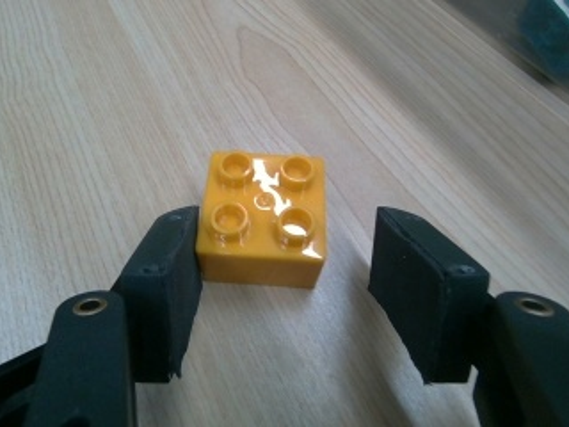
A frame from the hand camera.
the spot at x=544, y=283 vs the spot at x=297, y=27 farther - the spot at x=297, y=27
the spot at x=331, y=177 distance from lens - 13.0 cm
the spot at x=445, y=358 depth from viewpoint - 7.2 cm
the spot at x=303, y=43 vs the spot at x=143, y=134 farther - the spot at x=303, y=43
the spot at x=404, y=89 → the spot at x=303, y=43 length - 4.7 cm
lens-to-spot at x=404, y=89 distance - 15.4 cm
direct distance the spot at x=544, y=283–the spot at x=445, y=358 - 6.3 cm
